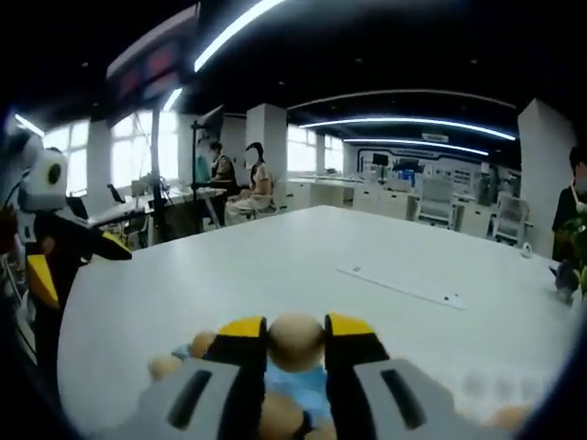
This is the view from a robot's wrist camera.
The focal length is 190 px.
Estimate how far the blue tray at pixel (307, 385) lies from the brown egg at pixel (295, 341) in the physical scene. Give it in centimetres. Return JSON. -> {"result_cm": 9.3}
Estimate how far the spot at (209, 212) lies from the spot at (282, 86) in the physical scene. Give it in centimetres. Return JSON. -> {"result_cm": 298.1}
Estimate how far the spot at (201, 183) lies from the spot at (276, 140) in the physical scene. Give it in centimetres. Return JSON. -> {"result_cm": 301.2}
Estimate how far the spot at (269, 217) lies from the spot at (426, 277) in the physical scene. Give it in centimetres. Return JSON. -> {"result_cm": 62.8}
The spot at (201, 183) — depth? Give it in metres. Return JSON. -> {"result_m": 1.597}
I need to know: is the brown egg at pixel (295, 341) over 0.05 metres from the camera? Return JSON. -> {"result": true}
